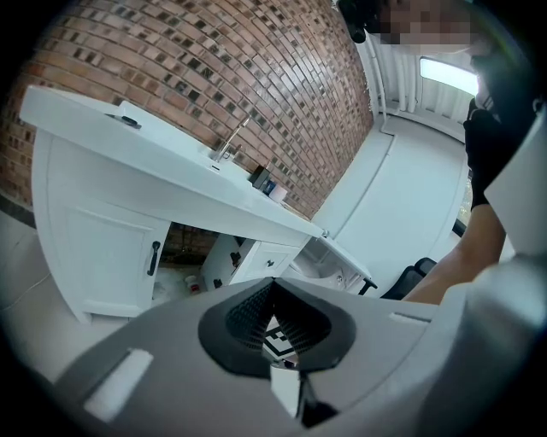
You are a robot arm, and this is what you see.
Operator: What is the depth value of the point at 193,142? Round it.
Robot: about 19 inches
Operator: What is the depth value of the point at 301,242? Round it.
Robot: about 26 inches
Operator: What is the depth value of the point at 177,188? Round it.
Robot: about 8 inches
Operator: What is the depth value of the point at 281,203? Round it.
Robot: about 31 inches
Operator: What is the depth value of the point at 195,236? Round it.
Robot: about 31 inches
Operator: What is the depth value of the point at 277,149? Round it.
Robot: about 32 inches
